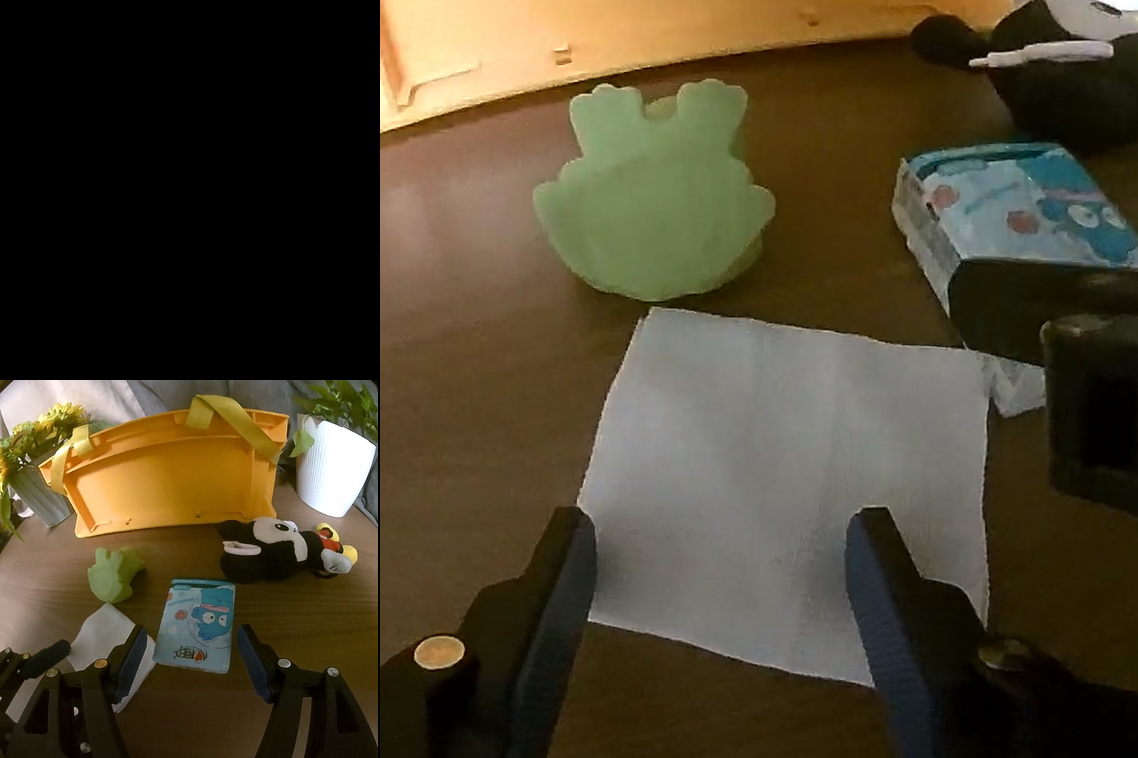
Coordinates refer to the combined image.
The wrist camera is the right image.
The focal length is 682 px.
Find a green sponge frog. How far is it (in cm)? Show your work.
Location: (656, 205)
Edges: (532, 198), (761, 187)
Apparent size = √((761 − 532)² + (198 − 187)²) = 229 px
Actual size ≈ 5.4 cm
Depth = focal length × actual size / apparent size = 682 × 5.4 / 229 = 16.1 cm
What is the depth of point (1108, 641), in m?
0.114
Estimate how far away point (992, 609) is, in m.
0.120
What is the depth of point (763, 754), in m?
0.105
